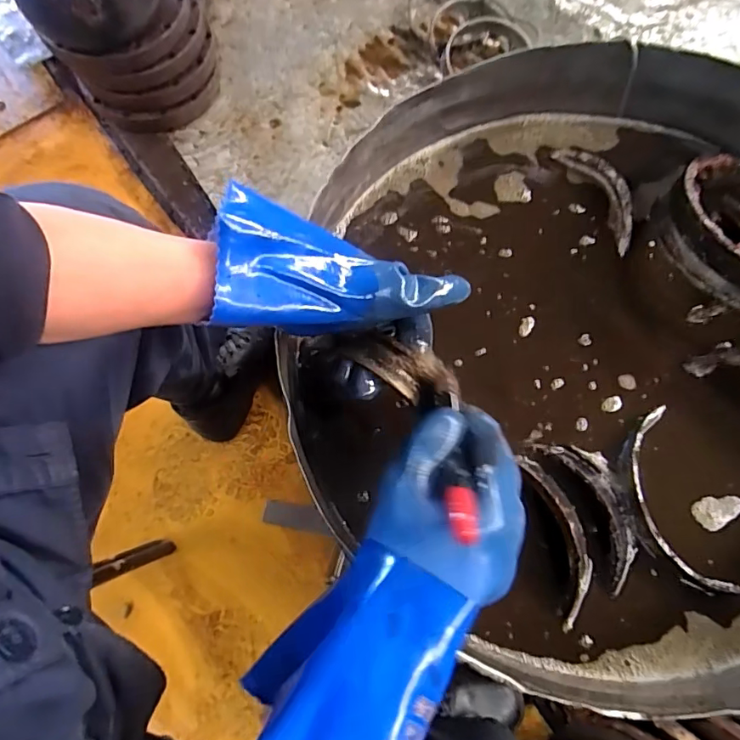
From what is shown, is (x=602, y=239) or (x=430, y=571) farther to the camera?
(x=602, y=239)

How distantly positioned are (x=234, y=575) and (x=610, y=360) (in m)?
0.588

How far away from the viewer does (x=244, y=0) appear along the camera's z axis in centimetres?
100.6

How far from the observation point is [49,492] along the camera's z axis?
380 mm

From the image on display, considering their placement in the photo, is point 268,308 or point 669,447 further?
point 669,447

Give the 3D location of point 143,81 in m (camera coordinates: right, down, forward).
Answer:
(-0.380, -0.482, 0.841)

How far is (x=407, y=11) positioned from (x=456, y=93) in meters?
0.697

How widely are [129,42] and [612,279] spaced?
2.587 ft

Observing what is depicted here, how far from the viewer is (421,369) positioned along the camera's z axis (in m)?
0.409

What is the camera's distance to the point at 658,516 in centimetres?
44.4

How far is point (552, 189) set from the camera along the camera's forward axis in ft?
1.812

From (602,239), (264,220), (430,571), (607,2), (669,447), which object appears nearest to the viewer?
(430,571)

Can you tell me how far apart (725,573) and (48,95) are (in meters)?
1.302

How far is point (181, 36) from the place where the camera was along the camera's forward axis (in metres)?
0.846

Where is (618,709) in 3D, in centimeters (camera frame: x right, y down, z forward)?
(16.7, 22.9, 33.8)

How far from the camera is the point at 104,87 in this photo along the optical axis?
85.0 cm

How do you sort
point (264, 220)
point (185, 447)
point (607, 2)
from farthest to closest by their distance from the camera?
point (607, 2), point (185, 447), point (264, 220)

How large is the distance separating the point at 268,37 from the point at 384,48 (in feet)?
0.785

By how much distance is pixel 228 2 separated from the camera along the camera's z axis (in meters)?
0.999

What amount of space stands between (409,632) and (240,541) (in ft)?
1.783

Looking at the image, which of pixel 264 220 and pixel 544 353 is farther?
pixel 544 353

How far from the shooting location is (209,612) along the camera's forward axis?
28.34 inches

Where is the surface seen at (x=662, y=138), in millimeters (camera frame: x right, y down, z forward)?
(338, -268, 584)
